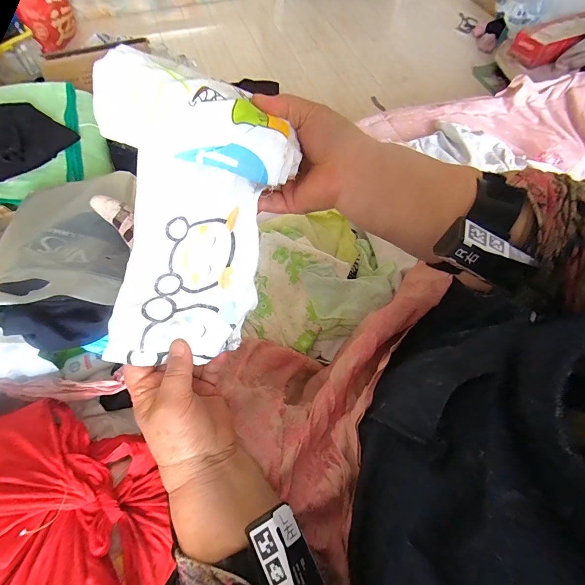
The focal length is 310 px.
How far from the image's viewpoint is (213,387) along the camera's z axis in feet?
1.081

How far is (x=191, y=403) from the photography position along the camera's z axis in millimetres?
268

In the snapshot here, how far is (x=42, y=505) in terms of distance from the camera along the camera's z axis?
13.06 inches

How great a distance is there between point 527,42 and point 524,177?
62.76 inches

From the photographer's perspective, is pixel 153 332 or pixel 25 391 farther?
pixel 25 391

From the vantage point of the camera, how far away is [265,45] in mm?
1553

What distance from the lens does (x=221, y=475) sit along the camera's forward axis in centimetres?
25.9

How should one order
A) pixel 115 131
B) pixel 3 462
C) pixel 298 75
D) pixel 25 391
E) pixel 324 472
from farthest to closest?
pixel 298 75 > pixel 25 391 > pixel 3 462 > pixel 324 472 > pixel 115 131

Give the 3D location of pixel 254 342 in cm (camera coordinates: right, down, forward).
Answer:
(-5.0, 6.6, 41.4)

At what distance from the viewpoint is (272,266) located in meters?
0.479

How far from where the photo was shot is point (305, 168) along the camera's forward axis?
302 mm

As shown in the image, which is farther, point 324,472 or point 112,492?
point 112,492

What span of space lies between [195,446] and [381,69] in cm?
184.4

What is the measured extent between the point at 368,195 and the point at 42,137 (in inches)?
34.49

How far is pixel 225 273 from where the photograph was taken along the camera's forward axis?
0.290 metres

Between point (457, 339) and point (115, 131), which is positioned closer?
point (115, 131)

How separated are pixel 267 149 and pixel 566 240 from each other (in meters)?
0.247

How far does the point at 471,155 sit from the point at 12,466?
90.8 centimetres

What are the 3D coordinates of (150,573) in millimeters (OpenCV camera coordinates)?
(-159, 315, 352)

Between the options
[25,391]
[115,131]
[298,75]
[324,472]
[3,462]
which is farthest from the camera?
[298,75]

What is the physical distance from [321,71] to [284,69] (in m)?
0.190

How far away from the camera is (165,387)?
26.4cm

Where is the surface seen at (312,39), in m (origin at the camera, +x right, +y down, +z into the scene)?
(0.100, -1.269, 1.571)
